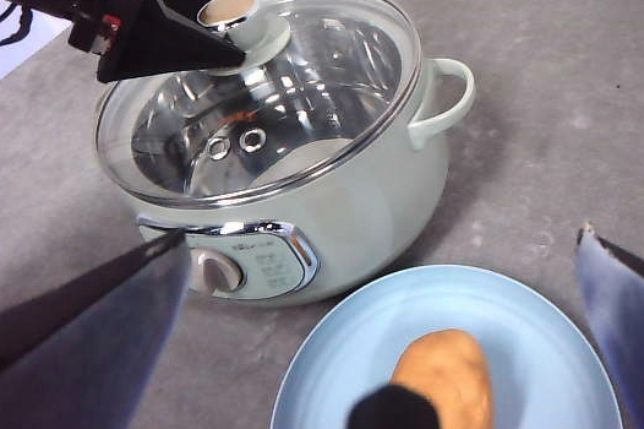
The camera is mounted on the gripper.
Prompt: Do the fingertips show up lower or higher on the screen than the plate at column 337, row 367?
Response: The fingertips are higher in the photo.

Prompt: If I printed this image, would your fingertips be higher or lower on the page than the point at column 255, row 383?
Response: The fingertips are higher in the image.

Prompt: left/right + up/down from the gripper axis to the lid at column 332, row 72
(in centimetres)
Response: Aligning the claw with the lid at column 332, row 72 in gripper coordinates takes 4.5 cm to the left and 5.2 cm down.

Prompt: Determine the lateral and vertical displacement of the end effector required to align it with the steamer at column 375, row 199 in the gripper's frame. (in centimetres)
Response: It's 0.5 cm to the left and 9.4 cm down in the gripper's frame.

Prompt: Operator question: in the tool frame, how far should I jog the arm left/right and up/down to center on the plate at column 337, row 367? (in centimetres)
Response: To line the gripper up with the plate at column 337, row 367 in its own frame, it should move 3.1 cm to the left and 20.4 cm down.

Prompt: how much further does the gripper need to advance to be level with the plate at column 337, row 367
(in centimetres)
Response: About 17.3 cm.

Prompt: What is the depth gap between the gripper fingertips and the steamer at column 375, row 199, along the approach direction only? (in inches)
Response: The steamer at column 375, row 199: 8.0 in.

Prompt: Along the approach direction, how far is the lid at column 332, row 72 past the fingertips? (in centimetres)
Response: Still 36.1 cm.

